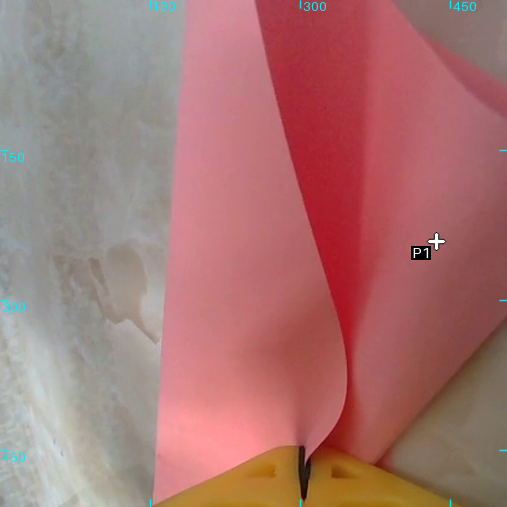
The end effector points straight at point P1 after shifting 1.7 centimeters right and 5.1 centimeters up.
